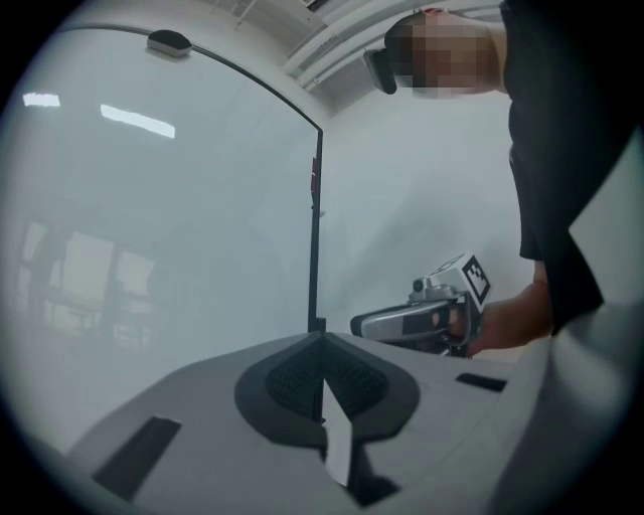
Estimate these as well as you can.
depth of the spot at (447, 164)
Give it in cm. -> 45 cm
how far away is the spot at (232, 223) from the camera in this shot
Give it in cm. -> 21 cm
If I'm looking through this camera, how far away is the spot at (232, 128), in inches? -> 8 in
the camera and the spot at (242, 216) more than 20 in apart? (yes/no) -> no
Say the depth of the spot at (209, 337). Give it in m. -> 0.17 m
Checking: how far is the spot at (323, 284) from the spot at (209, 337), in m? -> 0.57 m
